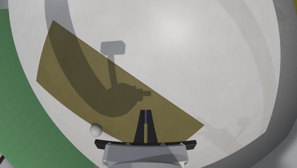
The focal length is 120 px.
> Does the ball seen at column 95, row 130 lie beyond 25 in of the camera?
Nope
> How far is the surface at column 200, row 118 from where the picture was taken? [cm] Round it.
33 cm
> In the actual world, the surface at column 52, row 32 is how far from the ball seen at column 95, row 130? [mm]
310 mm
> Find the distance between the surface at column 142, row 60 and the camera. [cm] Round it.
26 cm
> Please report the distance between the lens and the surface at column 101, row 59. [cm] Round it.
26 cm
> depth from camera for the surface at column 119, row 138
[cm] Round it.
36 cm
